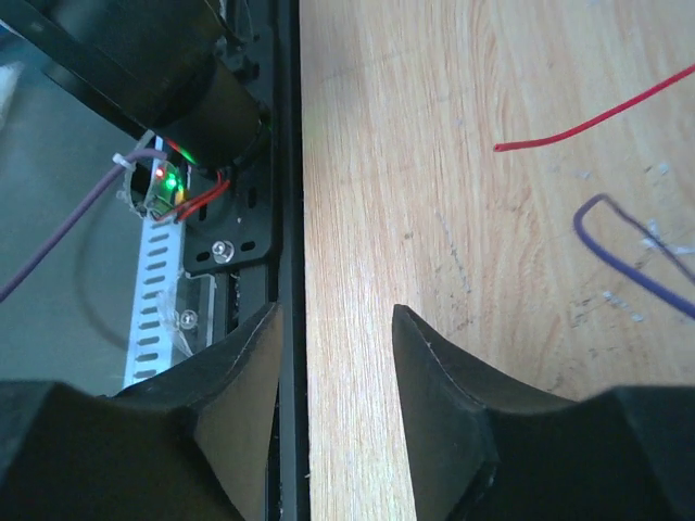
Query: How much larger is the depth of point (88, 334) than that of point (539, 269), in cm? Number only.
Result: 9.8
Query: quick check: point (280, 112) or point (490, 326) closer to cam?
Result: point (490, 326)
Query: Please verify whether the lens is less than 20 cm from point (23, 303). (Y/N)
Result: N.
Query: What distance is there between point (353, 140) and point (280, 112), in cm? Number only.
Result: 6.6
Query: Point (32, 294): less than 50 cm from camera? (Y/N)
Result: Y.
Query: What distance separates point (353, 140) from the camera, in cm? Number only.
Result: 28.4
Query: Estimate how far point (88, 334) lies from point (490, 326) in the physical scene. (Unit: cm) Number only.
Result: 28.2
